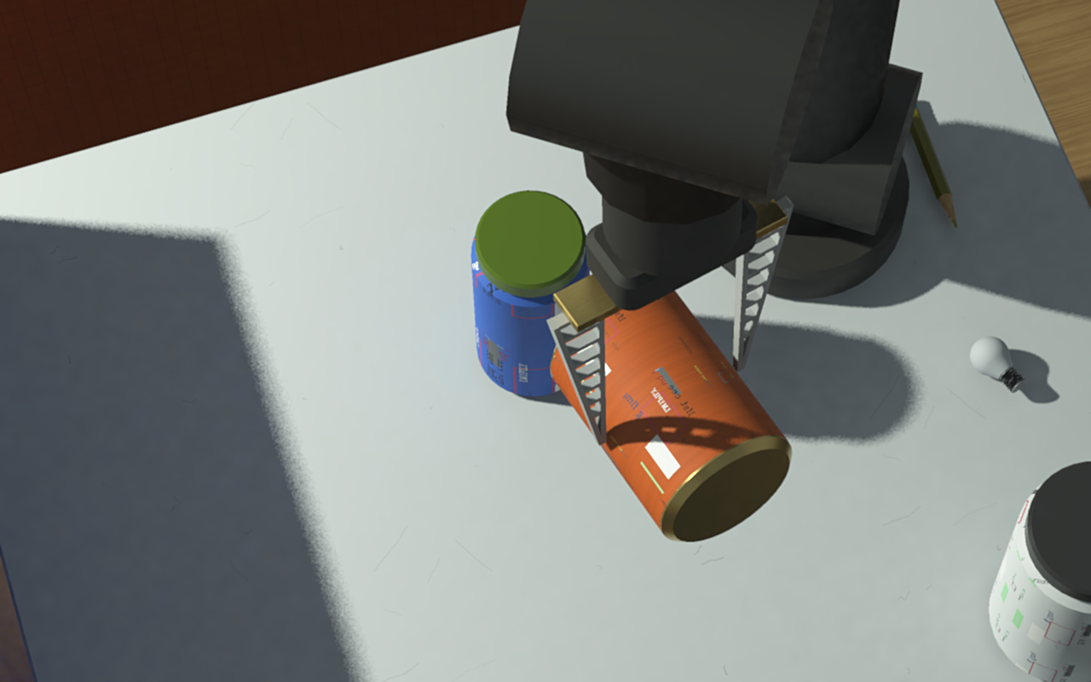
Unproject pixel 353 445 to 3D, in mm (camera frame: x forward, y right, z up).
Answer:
(1854, -117, -63)

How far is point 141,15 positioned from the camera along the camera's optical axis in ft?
7.06

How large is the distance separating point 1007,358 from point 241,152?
498 mm

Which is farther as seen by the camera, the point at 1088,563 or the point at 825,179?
the point at 825,179

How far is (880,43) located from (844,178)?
0.13m

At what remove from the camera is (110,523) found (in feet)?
6.02

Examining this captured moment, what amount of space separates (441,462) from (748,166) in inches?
26.78

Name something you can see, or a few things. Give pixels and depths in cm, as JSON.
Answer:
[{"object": "jar", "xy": [522, 285], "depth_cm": 173.0}, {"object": "pencil", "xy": [932, 165], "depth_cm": 192.2}]

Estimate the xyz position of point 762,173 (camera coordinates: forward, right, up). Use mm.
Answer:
(1200, 85, 66)

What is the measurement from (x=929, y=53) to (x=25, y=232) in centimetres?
58.7

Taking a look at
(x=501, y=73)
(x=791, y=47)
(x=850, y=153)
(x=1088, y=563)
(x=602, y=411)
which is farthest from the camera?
(x=501, y=73)

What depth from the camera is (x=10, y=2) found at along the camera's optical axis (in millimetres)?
2084

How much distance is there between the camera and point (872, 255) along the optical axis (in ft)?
6.14

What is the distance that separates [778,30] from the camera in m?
1.18

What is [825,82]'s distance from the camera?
1.69 metres

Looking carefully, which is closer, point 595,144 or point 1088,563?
point 595,144

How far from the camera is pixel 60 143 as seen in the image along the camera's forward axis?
2.27 metres

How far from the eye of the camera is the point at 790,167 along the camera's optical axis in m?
1.79
